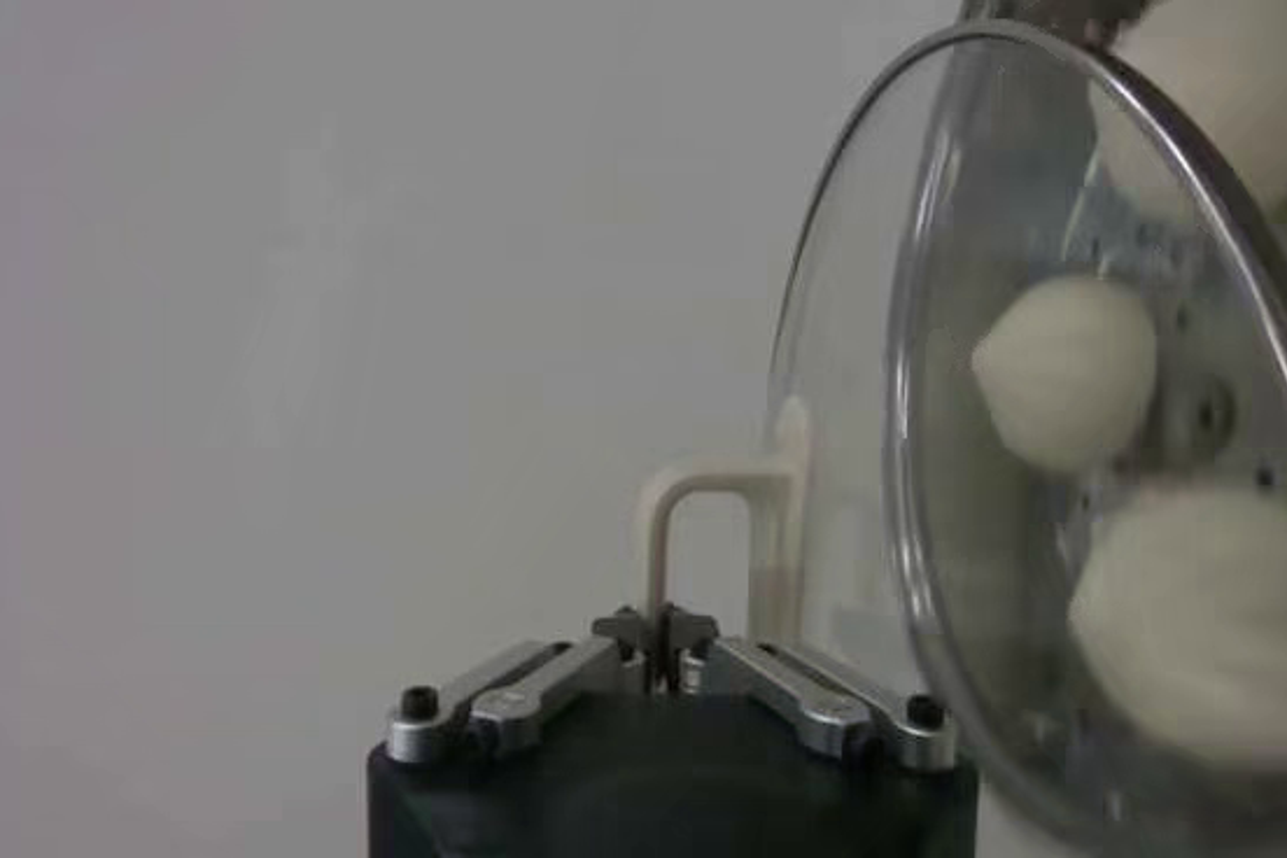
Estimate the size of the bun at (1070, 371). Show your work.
Actual span ≈ 7.7 cm
Edges: (1038, 283), (1105, 462)
Span in pixels = √((1105 - 1038)² + (462 - 283)²) = 191 px
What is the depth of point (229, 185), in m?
0.51
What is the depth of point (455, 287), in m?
0.51
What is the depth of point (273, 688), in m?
0.53
